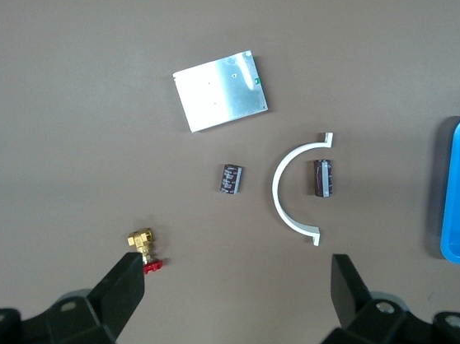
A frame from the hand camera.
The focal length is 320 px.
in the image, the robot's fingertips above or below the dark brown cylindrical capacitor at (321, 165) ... below
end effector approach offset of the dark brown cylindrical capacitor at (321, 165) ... 37.4 centimeters
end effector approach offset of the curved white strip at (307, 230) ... 38.9 centimeters
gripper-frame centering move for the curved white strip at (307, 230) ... 9.7 centimeters right, 11.2 centimeters down
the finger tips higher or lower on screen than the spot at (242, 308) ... higher
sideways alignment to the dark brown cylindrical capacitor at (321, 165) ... 11.8 centimeters right
